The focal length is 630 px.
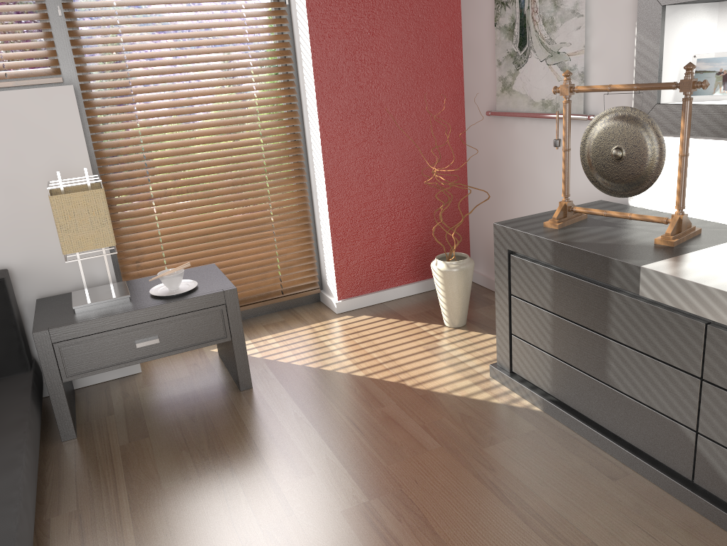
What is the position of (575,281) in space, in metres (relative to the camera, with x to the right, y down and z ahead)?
(0.64, 0.02, 1.90)

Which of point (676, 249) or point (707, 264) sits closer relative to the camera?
point (707, 264)

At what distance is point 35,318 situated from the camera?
2239mm

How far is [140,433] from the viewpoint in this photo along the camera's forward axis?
7.38 ft

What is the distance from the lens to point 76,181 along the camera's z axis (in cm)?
226

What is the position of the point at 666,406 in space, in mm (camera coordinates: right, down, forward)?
(806, 355, 1677)

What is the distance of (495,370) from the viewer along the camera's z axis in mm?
2376

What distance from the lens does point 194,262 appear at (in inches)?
119

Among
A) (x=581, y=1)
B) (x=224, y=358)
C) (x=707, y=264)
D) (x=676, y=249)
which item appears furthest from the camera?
(x=224, y=358)

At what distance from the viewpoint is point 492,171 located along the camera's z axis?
3113mm

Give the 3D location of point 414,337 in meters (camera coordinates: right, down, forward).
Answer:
(0.23, 0.29, 2.83)

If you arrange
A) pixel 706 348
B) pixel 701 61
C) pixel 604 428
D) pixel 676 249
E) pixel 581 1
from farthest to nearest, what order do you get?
pixel 581 1
pixel 701 61
pixel 604 428
pixel 676 249
pixel 706 348

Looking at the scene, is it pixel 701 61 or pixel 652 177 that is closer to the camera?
pixel 652 177

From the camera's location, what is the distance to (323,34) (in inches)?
111

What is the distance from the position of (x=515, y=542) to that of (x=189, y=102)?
2.22 meters

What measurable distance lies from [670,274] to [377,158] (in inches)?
68.8

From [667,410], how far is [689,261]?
40 centimetres

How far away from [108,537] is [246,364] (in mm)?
847

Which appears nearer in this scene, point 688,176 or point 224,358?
point 688,176

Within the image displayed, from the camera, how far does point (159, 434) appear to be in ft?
7.31

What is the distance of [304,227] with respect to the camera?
3.20m

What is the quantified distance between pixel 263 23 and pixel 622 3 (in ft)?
4.99

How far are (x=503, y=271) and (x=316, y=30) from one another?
1402 millimetres
